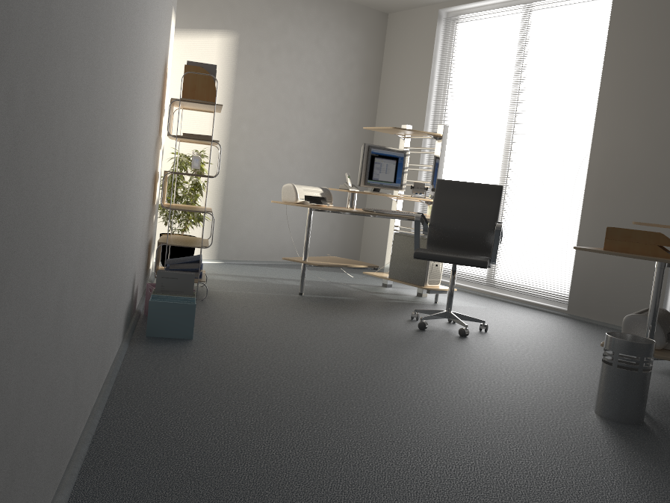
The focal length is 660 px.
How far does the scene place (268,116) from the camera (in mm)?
6952

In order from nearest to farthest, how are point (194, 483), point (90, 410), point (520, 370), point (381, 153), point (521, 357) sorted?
point (194, 483), point (90, 410), point (520, 370), point (521, 357), point (381, 153)

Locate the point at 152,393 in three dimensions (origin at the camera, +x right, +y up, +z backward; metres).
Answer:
(-0.73, -0.56, -2.61)

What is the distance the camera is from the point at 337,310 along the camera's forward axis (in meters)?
4.89

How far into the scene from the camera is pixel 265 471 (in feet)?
6.68

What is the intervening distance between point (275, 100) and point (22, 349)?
6065 millimetres

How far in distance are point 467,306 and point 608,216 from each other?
1.39m

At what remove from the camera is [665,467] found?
249cm

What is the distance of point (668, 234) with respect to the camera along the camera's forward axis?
5236 millimetres

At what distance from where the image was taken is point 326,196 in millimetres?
5597

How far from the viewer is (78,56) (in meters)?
1.45

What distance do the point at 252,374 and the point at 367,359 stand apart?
76 centimetres

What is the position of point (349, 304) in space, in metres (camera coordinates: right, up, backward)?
(0.11, -0.42, -5.21)

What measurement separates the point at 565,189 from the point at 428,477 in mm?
4578

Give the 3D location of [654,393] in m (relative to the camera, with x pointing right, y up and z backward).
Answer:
(1.69, -0.75, -3.56)

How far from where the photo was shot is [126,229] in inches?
115

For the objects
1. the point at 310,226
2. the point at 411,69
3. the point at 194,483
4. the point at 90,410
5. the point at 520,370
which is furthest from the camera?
the point at 411,69

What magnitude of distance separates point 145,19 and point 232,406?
1691 mm

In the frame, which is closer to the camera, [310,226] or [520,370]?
[520,370]

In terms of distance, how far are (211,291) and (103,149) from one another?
316 cm

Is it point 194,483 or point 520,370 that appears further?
point 520,370

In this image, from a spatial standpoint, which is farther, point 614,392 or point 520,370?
point 520,370

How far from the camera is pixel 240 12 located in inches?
259
